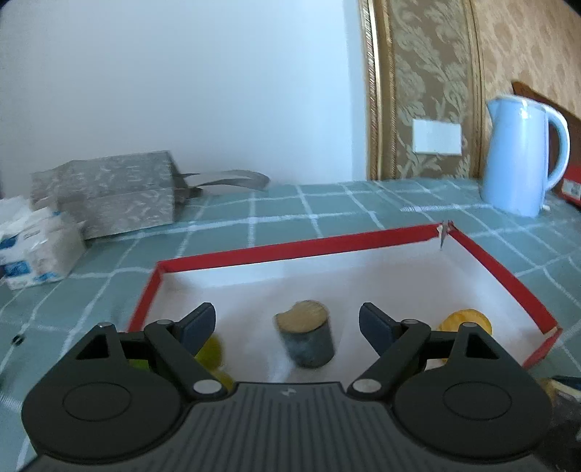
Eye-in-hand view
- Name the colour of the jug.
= light blue
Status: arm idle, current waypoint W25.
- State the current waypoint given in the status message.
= W25
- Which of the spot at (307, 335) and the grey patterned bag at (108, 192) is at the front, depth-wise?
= spot at (307, 335)
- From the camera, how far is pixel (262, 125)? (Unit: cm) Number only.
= 65.4
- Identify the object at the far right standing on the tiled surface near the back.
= a jug with a handle
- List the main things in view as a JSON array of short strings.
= ["white tray with red rim", "blue jug", "grey patterned bag", "white bag", "small dark object with a tan top", "yellow rounded object", "tiled surface", "black gripper fingers"]
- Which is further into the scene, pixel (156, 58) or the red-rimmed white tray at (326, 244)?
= pixel (156, 58)
